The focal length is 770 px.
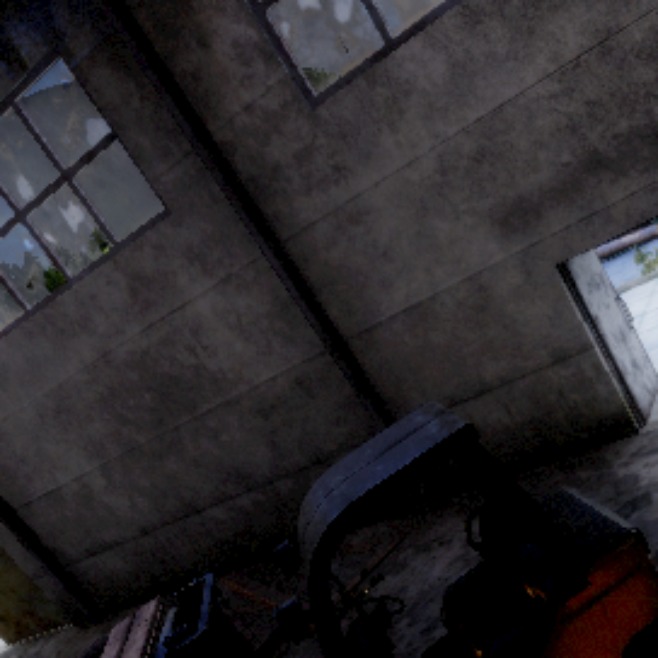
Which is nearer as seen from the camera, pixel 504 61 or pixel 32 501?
pixel 504 61

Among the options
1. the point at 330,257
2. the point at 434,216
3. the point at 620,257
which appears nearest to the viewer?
the point at 434,216

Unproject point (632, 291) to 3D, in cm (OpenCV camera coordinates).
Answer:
(594, -77, 1466)

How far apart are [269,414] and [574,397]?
171 inches

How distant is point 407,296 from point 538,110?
8.43 feet

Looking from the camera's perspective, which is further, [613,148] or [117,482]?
[117,482]

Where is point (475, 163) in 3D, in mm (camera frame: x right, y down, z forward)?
(1561, -1684, 8302)

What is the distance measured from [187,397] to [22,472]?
4.23 meters

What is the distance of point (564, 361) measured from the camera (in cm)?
859

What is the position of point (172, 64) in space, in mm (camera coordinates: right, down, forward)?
(-1549, -2769, 9640)

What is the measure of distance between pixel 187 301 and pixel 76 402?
10.1 feet

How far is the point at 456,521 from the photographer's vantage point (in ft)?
30.6

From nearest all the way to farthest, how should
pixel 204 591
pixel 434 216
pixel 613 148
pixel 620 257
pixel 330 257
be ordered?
pixel 204 591
pixel 613 148
pixel 434 216
pixel 330 257
pixel 620 257

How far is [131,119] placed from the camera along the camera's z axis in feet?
33.5

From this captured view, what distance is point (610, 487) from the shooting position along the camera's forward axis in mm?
7678

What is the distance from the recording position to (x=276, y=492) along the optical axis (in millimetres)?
11615

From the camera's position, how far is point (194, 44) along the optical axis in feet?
30.9

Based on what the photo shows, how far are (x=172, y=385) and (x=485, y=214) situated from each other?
17.7 ft

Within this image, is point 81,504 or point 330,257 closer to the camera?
point 330,257

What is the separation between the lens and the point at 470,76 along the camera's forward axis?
8.02 meters

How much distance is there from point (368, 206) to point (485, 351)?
2.07 meters

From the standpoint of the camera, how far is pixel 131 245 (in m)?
11.0

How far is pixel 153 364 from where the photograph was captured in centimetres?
1169
